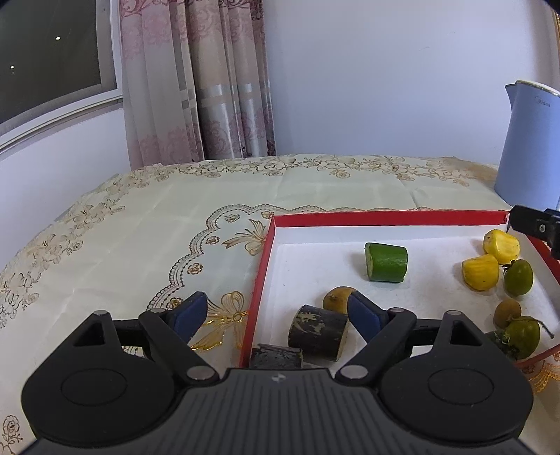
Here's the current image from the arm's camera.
Input: The surface at (249, 179) closer than 10in to the lens? Answer yes or no.
Output: no
Input: Find an embroidered tablecloth and give the pixel.
Output: (158, 228)
Input: Distance from the surface at (342, 81) to the pink curtain at (200, 88)?
Output: Roughly 24.5in in a straight line.
Input: Which one is closer up, the surface at (197, 342) or the red-rimmed white tray at (385, 217)?
Output: The surface at (197, 342) is nearer the lens.
